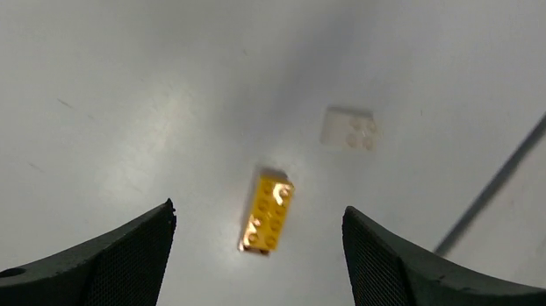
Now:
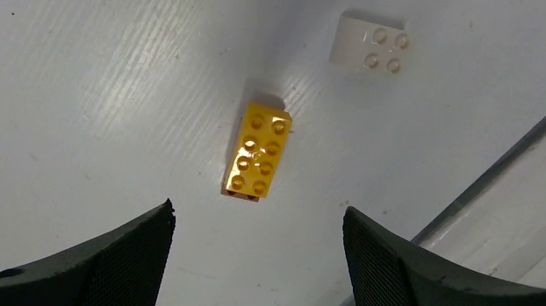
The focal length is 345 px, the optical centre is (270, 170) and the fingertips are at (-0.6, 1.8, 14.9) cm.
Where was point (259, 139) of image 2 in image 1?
[270, 202]
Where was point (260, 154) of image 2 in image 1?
[270, 214]
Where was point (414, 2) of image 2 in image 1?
[377, 99]
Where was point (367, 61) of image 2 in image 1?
[348, 141]
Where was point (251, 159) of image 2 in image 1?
[263, 218]
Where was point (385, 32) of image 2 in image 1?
[358, 120]
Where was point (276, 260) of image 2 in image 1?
out of view
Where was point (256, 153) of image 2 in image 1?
[267, 214]
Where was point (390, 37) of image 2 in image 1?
[362, 124]
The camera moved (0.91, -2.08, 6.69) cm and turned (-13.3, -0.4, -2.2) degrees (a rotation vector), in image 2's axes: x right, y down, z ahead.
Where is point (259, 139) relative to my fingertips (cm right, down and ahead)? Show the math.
Same point in image 1: (270, 202)
Lens distortion: small
Corrected for the turn = (270, 202) rotated by (13.3, 0.4, 2.2) degrees = (273, 122)
Parallax in y = 122 − 139 = -17 px
Pixels from centre = 122 − 170 = -48 px
Depth = (focal length × move down − pixels from centre × move ahead) / parallax = (345 × (-2.08) − (-48) × 6.69) / (-17) = (-717.6 − (-321.12)) / (-17) = -396.48 / (-17) = 23.3 cm
Right of the camera = (x − centre x) × depth / focal length = (259 − 270) × 23.3 / 345 = -0.7 cm
Down from the camera = (y − centre y) × depth / focal length = (139 − 170) × 23.3 / 345 = -2.1 cm
Offset = (right, down, depth) − fingertips = (-0.7, -2.1, 23.3) − (-0.6, 1.8, 14.9) = (-0.1, -3.9, 8.4) cm
Between the fingers? no
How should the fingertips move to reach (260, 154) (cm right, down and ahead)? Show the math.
Same point in image 1: (270, 214)
Lens distortion: small
Corrected for the turn = (270, 214) rotated by (13.3, 0.4, 2.2) degrees = (272, 134)
Parallax in y = 134 − 154 = -20 px
Pixels from centre = 134 − 170 = -36 px
Depth = (focal length × move down − pixels from centre × move ahead) / parallax = (345 × (-2.08) − (-36) × 6.69) / (-20) = (-717.6 − (-240.84)) / (-20) = -476.76 / (-20) = 23.8 cm
Right of the camera = (x − centre x) × depth / focal length = (260 − 270) × 23.8 / 345 = -0.7 cm
Down from the camera = (y − centre y) × depth / focal length = (154 − 170) × 23.8 / 345 = -1.1 cm
Offset = (right, down, depth) − fingertips = (-0.7, -1.1, 23.8) − (-0.6, 1.8, 14.9) = (-0.1, -2.9, 8.9) cm
Between the fingers? no
